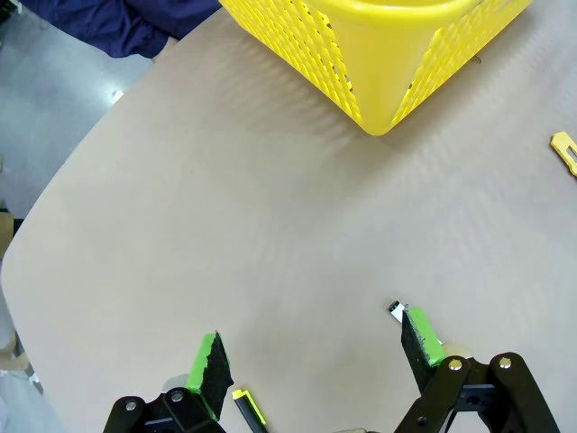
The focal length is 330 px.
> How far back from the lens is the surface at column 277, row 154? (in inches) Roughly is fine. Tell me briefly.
Roughly 11 in.
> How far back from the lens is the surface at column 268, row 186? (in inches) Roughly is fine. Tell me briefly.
Roughly 10 in.
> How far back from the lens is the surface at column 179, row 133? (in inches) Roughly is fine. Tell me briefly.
Roughly 11 in.
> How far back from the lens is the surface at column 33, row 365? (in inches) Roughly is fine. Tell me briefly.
Roughly 11 in.
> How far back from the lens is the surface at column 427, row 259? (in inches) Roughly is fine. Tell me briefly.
Roughly 9 in.
